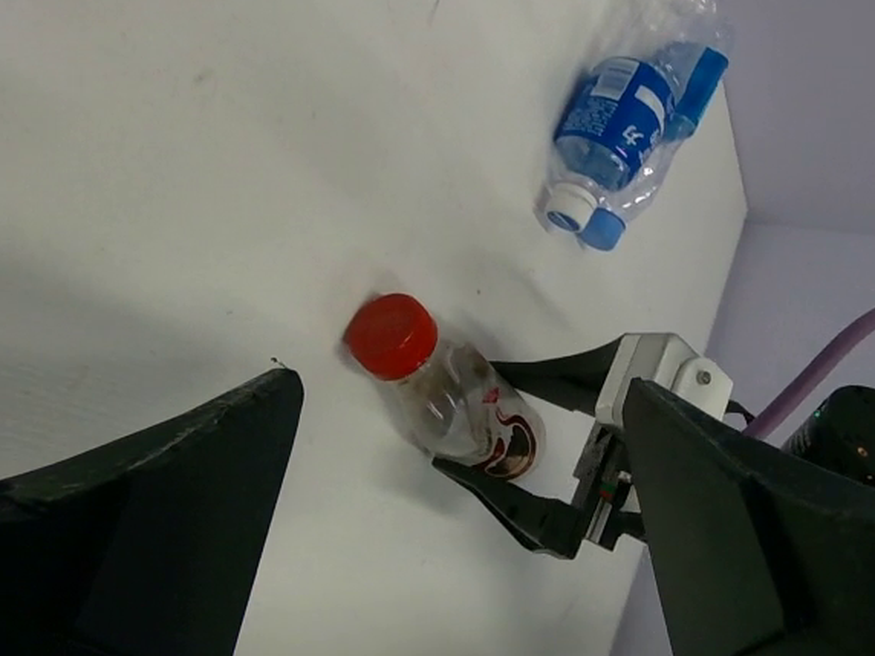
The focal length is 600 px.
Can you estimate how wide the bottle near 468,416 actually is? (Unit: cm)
5.5 cm

